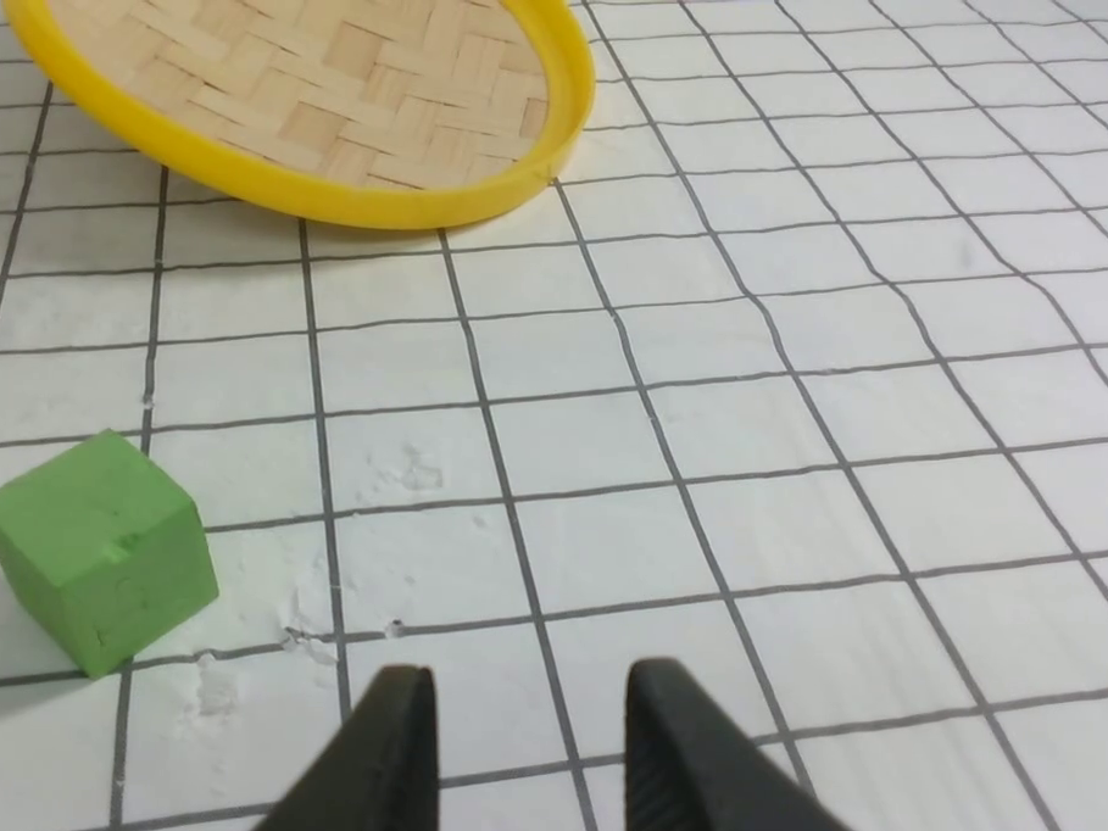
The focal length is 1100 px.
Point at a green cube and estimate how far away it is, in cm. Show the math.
Pixel: (90, 522)
Edge pixels: (50, 461), (159, 637)
Apparent size = √((159 − 50)² + (637 − 461)²) = 207 px
Actual size ≈ 4.7 cm
Distance from the camera = focal length × actual size ÷ apparent size = 1100 × 4.7 ÷ 207 = 25.0 cm
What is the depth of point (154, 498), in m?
0.242
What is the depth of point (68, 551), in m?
0.231
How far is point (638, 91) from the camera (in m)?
0.463
